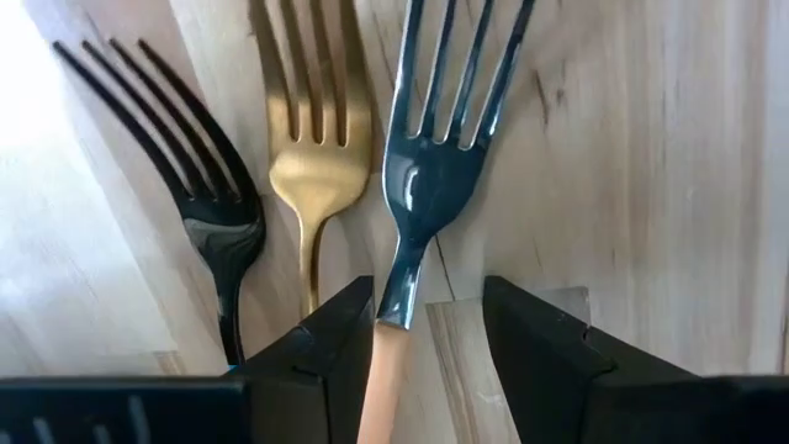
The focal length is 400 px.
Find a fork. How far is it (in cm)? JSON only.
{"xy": [318, 121], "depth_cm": 9.9}
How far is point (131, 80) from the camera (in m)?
0.103
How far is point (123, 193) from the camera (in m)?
0.117
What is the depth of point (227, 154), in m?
0.106
